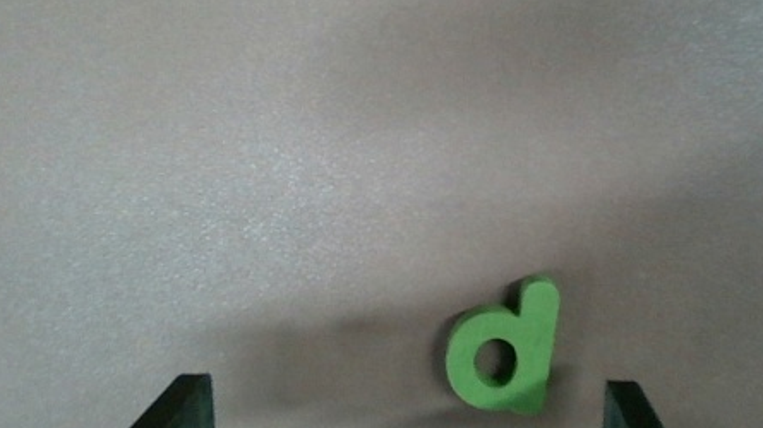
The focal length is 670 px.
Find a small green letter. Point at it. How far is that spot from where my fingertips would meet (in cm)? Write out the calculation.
Where the fingertips would meet: at (409, 412), depth ≈ 16.4 cm
Small green letter: at (527, 329), depth ≈ 15.6 cm
Forward = object depth - fingertip depth = 15.6 - 16.4 = -0.8 cm
Right of the fingertips ≈ 2.8 cm
Down from the fingertips ≈ -2.3 cm
Straight-line distance = √(forward² + right² + down²) = √((-0.8)² + 2.8² + (-2.3)²) = 3.7 cm
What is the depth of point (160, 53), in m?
0.163
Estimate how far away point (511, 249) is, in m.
0.162
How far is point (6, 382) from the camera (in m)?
0.169
